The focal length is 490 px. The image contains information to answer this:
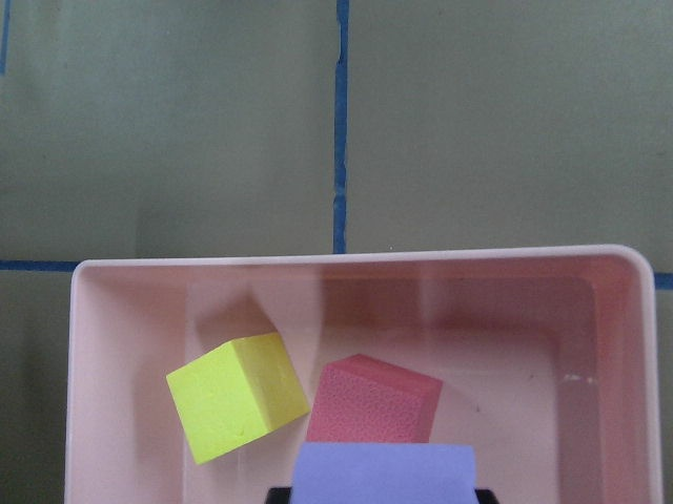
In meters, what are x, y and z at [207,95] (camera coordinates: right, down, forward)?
(-0.106, -0.127, 0.396)

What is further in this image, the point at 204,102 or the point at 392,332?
the point at 204,102

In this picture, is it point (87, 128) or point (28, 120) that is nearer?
point (87, 128)

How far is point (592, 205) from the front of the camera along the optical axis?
11.27 inches

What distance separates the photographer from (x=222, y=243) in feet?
1.25

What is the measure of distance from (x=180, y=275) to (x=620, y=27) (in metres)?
0.33

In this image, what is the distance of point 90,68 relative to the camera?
447 mm

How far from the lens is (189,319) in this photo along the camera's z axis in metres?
0.38

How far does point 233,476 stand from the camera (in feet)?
1.17

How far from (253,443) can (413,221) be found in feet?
0.65

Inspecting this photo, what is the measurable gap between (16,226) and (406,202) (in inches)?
15.16

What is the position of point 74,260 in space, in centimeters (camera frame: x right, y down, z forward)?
(-23.7, 0.9, 43.7)

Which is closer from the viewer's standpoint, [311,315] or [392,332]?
[392,332]

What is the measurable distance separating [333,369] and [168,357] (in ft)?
0.54

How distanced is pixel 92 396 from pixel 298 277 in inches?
6.09

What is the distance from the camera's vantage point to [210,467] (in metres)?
0.37

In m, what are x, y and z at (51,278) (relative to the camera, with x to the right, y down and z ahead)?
(-0.264, 0.026, 0.446)

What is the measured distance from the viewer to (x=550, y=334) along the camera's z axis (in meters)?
0.29

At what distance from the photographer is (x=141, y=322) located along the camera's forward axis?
35.1cm

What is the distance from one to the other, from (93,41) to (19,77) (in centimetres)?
10.0

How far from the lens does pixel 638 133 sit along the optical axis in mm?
280

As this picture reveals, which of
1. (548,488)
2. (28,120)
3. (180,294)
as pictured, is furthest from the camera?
(28,120)

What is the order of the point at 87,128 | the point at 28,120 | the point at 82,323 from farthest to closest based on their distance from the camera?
the point at 28,120
the point at 87,128
the point at 82,323
